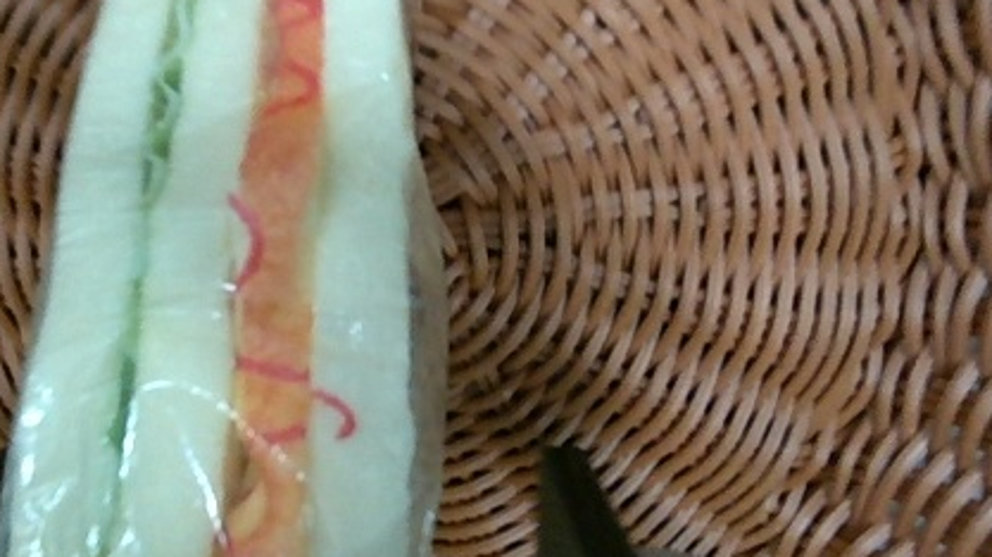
Along its own axes, the gripper should go toward the sandwich seen at (234, 377) by 0.4 centimeters left and 3.8 centimeters up.
